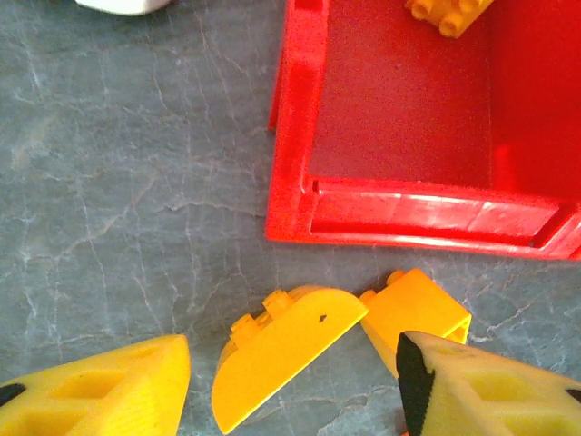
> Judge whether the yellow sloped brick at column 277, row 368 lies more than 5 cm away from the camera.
yes
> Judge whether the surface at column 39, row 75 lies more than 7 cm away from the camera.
yes
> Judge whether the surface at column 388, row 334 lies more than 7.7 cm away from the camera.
yes
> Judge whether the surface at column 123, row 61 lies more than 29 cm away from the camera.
no
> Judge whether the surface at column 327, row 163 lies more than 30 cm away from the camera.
no
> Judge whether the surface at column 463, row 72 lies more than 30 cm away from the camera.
no
